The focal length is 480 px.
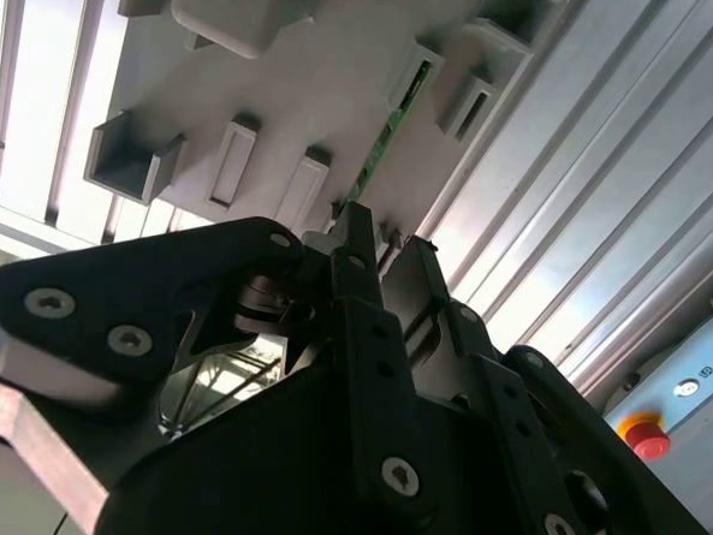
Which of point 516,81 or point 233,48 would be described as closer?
point 233,48

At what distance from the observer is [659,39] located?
0.270 meters

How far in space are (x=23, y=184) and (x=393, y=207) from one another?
25.0 centimetres

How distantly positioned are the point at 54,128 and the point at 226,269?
0.901 ft

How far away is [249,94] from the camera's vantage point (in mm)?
280

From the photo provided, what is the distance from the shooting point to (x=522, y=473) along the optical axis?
0.246 ft

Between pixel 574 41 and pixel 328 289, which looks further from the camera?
pixel 574 41

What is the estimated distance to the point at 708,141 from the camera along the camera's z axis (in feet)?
0.979

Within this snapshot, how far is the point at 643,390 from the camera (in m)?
0.360

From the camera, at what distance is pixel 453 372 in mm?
106

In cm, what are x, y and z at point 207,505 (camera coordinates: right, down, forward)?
(-1.8, 2.9, 5.8)

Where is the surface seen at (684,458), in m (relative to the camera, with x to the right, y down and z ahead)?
(0.281, 0.164, 0.404)

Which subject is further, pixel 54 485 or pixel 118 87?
pixel 118 87

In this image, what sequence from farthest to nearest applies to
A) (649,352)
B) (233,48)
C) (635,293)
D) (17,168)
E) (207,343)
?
(649,352)
(635,293)
(17,168)
(233,48)
(207,343)

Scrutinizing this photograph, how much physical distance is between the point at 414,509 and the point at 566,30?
0.942 ft

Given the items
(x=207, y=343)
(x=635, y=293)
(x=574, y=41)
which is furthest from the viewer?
(x=635, y=293)

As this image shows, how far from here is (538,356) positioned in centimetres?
12.5

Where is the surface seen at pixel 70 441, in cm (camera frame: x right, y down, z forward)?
(-4.0, 2.4, 6.5)

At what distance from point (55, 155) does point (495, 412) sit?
12.92 inches

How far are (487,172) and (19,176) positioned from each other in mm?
311

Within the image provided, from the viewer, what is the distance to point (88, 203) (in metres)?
0.324

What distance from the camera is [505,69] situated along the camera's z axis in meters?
0.273
